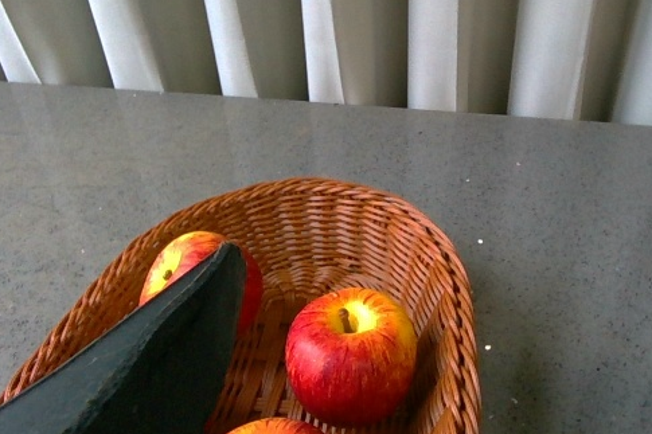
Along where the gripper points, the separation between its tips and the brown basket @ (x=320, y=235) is twenty-six centimetres.
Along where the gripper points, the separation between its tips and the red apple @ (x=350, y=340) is eleven centimetres.
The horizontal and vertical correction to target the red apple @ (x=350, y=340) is four centimetres to the left and sixteen centimetres down.
